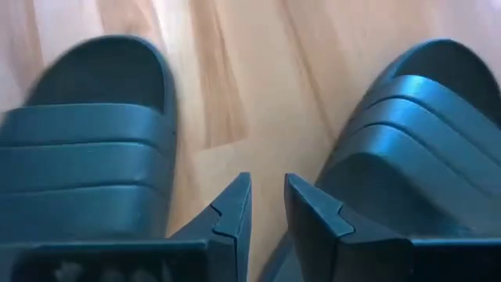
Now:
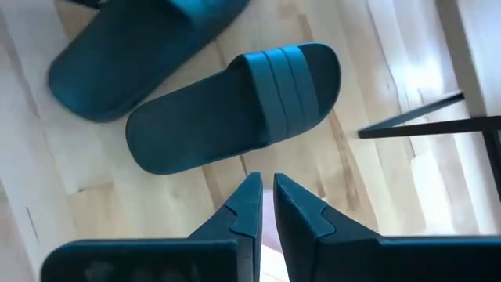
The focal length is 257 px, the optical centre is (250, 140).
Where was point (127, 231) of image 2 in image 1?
out of view
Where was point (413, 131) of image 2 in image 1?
out of view
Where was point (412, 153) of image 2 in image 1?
out of view
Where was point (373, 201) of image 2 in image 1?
out of view
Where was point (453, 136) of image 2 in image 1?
out of view
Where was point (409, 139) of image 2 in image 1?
out of view
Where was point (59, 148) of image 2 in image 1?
out of view
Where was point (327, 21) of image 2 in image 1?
out of view
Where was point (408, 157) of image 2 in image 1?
out of view
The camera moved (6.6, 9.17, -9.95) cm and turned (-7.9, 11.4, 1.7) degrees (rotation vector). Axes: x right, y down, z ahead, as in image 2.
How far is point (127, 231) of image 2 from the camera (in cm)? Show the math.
Match in image 1: out of view, so can't triangulate
Estimated depth ≈ 24.5 cm
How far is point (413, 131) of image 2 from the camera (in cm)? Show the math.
Match in image 1: out of view, so can't triangulate
Estimated depth ≈ 24.3 cm
